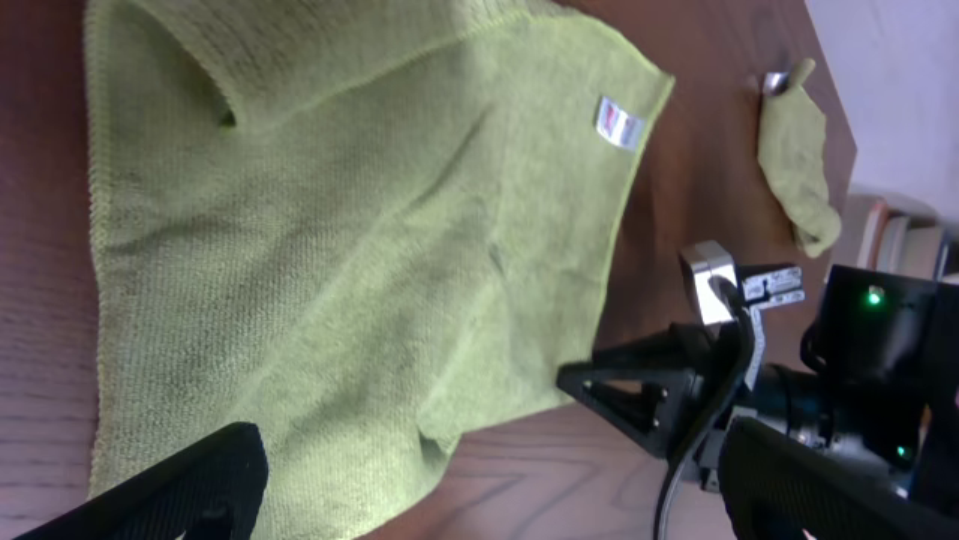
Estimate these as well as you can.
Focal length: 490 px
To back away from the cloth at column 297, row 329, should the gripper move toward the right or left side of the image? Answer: right
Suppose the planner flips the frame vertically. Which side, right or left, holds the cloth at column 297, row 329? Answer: left
